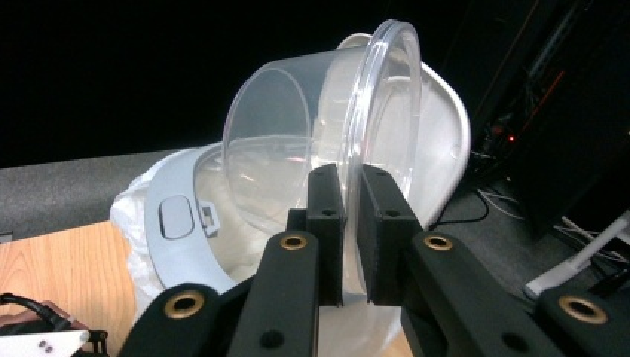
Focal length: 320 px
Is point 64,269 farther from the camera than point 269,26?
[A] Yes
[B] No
[B]

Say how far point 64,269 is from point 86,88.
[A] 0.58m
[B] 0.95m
[B]

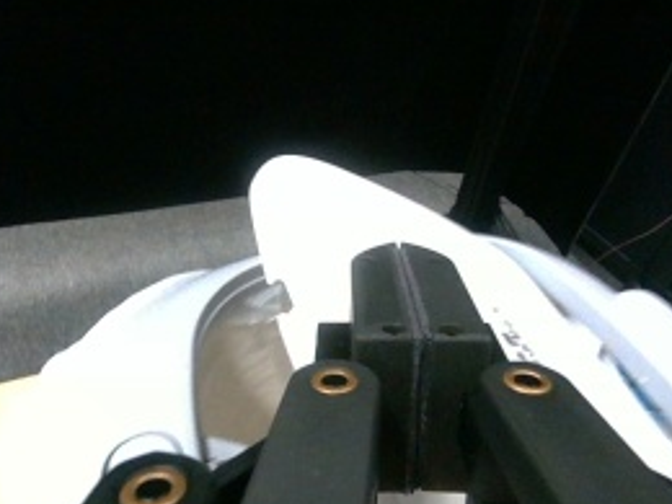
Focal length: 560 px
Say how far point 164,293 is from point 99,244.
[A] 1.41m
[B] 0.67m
[A]

